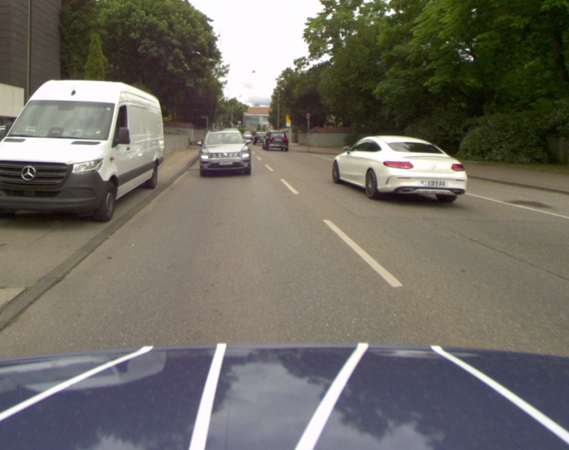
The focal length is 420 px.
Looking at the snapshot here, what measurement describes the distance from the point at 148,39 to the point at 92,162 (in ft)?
90.7

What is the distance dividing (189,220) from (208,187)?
4780 millimetres

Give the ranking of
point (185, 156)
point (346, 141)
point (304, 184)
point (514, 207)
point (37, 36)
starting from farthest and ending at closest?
1. point (346, 141)
2. point (185, 156)
3. point (37, 36)
4. point (304, 184)
5. point (514, 207)

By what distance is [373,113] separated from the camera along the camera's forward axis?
33.2 meters

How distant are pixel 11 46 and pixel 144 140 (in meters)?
12.4

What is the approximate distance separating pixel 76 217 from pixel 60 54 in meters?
19.7

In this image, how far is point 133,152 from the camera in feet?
27.1

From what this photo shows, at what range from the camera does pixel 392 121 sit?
32353mm

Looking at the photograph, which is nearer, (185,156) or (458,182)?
(458,182)

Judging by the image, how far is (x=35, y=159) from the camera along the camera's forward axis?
579 cm

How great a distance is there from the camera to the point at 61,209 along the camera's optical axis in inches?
233

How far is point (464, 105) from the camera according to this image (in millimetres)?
30669

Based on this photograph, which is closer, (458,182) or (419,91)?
(458,182)

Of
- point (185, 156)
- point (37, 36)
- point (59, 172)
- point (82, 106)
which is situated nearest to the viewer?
point (59, 172)

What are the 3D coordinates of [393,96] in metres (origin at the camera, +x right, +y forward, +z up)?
(6.00, 23.87, 7.29)

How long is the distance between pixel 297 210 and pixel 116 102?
421 centimetres

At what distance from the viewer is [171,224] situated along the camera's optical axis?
25.0ft

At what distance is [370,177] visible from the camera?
948cm

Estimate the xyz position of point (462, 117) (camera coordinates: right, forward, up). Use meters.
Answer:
(10.75, 26.97, 6.76)

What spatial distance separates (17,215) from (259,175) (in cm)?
1036

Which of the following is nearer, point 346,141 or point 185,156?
point 185,156

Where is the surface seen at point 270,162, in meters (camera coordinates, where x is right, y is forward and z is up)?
(-0.84, 20.92, 3.11)

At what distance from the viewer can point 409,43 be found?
23.8m
